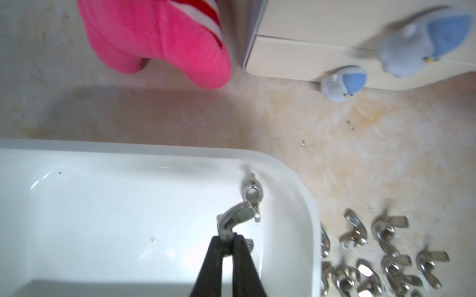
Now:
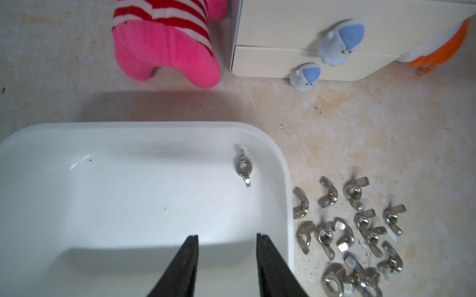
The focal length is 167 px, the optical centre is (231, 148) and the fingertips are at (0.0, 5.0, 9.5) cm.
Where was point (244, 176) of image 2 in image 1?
[253, 206]
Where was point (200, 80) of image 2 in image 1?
[203, 80]
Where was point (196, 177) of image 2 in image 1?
[193, 202]
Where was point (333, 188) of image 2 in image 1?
[361, 225]
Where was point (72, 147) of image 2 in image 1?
[37, 161]
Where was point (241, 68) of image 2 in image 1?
[259, 65]
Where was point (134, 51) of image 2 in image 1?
[109, 34]
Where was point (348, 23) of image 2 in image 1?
[448, 13]
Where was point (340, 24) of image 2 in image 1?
[430, 13]
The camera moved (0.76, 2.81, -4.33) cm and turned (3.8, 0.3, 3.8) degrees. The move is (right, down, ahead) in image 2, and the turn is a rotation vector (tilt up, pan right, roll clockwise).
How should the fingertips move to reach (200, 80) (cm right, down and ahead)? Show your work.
Match in image 1: (203, 80)
Lens distortion: small
With the camera's turn undone = (203, 80) rotated by (-3.8, -0.3, -3.8) degrees = (199, 94)
Shift in y = 94 - 80 = 14 px
Pixels from centre = 94 - 148 = -54 px
Depth = (focal length * move down - pixels from centre * move ahead) / shift = (167 * 2.81 - (-54) * (-4.33)) / 14 = (469.27 - 233.82) / 14 = 235.45 / 14 = 16.8 cm
Right of the camera ≈ -3.1 cm
Down from the camera ≈ -6.5 cm
Offset = (right, down, depth) - fingertips = (-3.1, -6.5, 16.8) - (0.0, 5.0, 9.5) = (-3.1, -11.5, 7.3) cm
Is that point where the fingertips would close? no
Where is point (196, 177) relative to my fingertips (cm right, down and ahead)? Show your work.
Match in image 1: (193, 202)
Lens distortion: small
With the camera's turn undone = (193, 202) rotated by (-3.8, -0.3, -3.8) degrees = (195, 217)
Shift in y = 217 - 177 = 40 px
Pixels from centre = 217 - 148 = 69 px
Depth = (focal length * move down - pixels from centre * move ahead) / shift = (167 * 2.81 - 69 * (-4.33)) / 40 = (469.27 - (-298.77)) / 40 = 768.04 / 40 = 19.2 cm
Right of the camera ≈ -4.0 cm
Down from the camera ≈ 3.0 cm
Offset = (right, down, depth) - fingertips = (-4.0, 3.0, 19.2) - (0.0, 5.0, 9.5) = (-4.0, -2.0, 9.7) cm
Is that point where the fingertips would close? no
